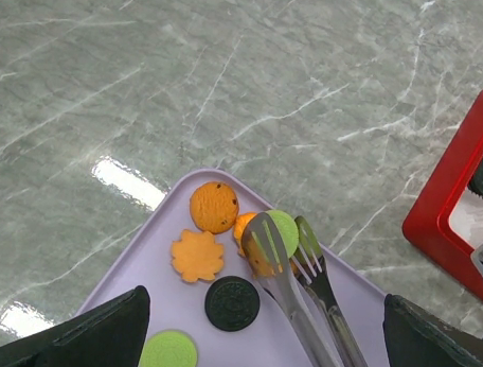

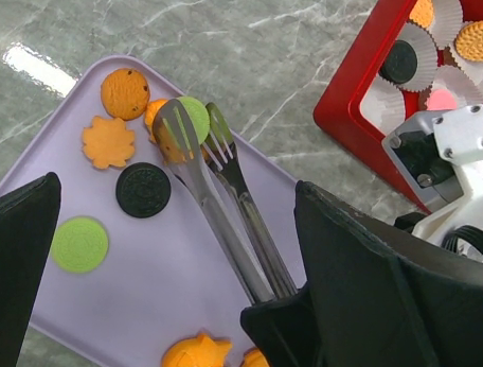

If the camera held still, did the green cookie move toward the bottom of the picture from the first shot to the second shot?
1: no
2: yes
1
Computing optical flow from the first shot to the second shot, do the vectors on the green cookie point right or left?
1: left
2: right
1
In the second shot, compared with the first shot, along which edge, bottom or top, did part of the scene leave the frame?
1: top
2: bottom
1
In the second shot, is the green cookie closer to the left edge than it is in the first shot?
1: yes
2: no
1
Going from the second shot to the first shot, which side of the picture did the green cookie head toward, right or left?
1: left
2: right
2
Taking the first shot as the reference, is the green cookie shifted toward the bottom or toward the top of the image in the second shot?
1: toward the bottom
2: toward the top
2
